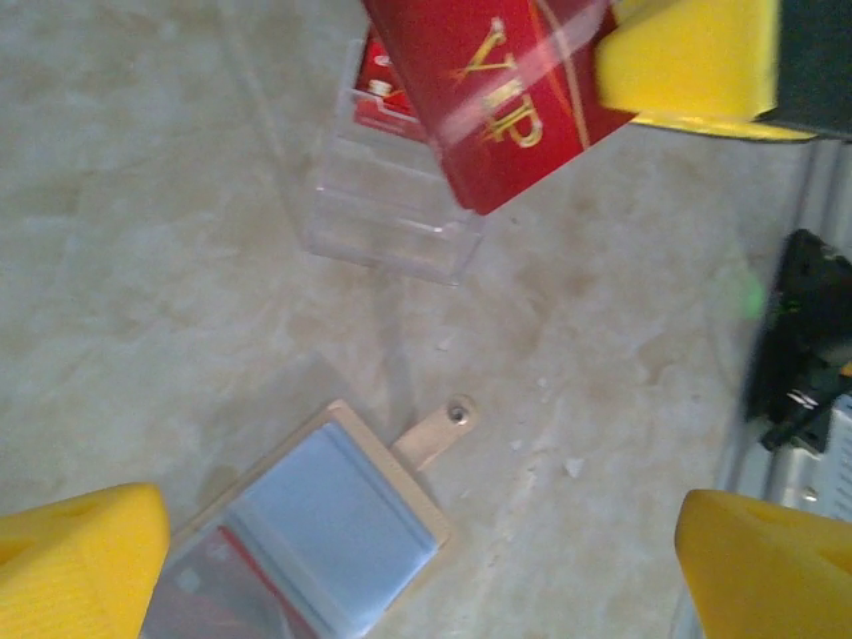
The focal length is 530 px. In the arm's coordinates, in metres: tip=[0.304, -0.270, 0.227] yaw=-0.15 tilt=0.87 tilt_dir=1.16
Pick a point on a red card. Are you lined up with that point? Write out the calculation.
Red card: at (498, 72)
Where the gripper would land if lowered straight down: (302, 523)
Error right in the image ~ 0.015 m
Error up in the image ~ 0.097 m
Image right, in the arm's axes = (cos(yaw), sin(yaw)) = (cos(-0.15), sin(-0.15)) = (0.989, -0.149)
Image up, in the arm's axes = (-sin(yaw), cos(yaw)) = (0.149, 0.989)
Move = error right * image right + error up * image up = 0.015 * (0.989, -0.149) + 0.097 * (0.149, 0.989) = (0.029, 0.094) m
Target = tip + move = (0.304, -0.270) + (0.029, 0.094) = (0.333, -0.176) m
Distance to move = sqrt(0.029**2 + 0.094**2) = 0.098 m
Lined up (within 0.02 m)? 0.098 >= 0.02, so no
